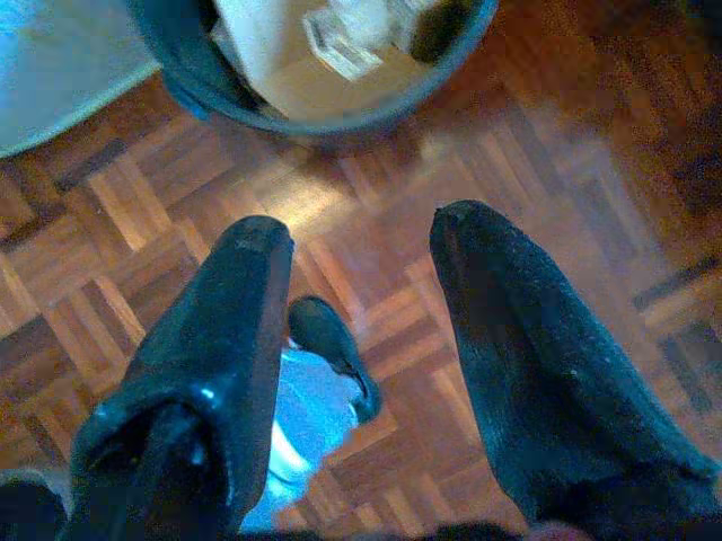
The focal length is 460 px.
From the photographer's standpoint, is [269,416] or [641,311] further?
[641,311]

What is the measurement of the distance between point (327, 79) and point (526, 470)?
49.8cm

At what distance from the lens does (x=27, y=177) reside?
65.5 centimetres

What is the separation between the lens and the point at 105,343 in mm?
670

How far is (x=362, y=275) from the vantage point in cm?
64.5

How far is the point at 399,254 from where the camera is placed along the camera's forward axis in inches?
25.22

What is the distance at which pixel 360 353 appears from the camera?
25.81 inches

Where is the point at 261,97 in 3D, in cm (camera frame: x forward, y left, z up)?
(51.0, 11.1, 19.0)

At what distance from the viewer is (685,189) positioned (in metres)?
0.620

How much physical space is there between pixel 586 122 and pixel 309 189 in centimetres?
38.9

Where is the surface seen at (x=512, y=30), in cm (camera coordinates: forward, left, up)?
(61.2, -20.5, 31.8)

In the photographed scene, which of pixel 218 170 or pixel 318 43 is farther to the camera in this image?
pixel 218 170

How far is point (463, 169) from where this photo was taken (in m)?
0.632

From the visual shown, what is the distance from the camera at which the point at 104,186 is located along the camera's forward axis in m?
0.651

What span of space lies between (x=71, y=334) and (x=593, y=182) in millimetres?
778

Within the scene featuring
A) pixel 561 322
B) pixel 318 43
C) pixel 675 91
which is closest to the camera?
pixel 561 322

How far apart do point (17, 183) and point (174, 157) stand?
23.4 centimetres
